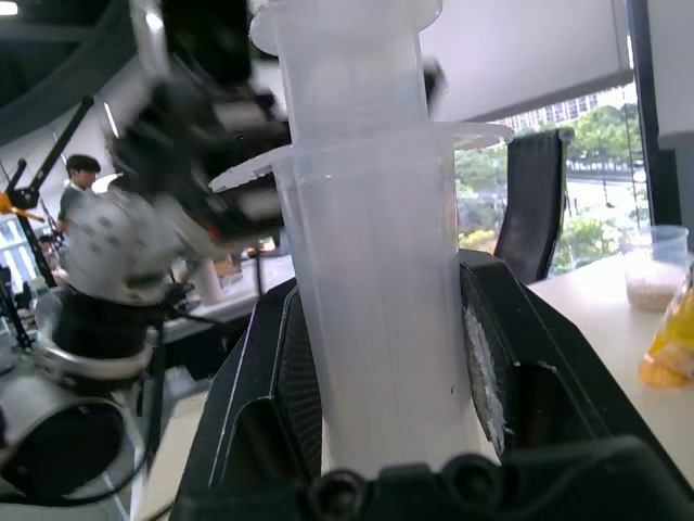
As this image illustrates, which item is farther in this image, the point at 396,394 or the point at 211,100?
the point at 211,100

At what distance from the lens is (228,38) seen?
16.9 centimetres

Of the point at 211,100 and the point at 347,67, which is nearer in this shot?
the point at 347,67

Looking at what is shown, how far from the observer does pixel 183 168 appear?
0.499 feet

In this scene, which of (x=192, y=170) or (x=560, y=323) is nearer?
(x=560, y=323)

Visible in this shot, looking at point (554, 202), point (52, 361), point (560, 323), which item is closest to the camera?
point (560, 323)

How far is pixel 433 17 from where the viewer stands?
0.261 feet

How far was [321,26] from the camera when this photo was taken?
76 mm

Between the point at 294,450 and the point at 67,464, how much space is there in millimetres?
282

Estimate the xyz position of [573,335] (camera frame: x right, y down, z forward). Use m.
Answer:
(0.035, 0.012, 0.064)

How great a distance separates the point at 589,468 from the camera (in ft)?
0.176

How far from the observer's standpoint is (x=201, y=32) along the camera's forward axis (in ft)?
0.539

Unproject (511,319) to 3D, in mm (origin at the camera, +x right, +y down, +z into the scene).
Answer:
(26, 9, 66)

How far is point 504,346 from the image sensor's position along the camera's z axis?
0.062m

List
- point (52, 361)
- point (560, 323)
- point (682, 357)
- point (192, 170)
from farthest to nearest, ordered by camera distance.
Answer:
point (682, 357)
point (52, 361)
point (192, 170)
point (560, 323)

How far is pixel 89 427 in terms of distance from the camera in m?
0.272

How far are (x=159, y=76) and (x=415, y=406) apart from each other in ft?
0.495

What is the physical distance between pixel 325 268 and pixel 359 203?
1.3 cm

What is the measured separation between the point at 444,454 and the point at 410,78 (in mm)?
73

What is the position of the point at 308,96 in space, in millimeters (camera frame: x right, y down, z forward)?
(-6, -30, 79)

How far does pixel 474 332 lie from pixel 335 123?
0.045 meters

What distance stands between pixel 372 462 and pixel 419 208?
5.2 centimetres

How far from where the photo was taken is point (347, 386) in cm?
8.3
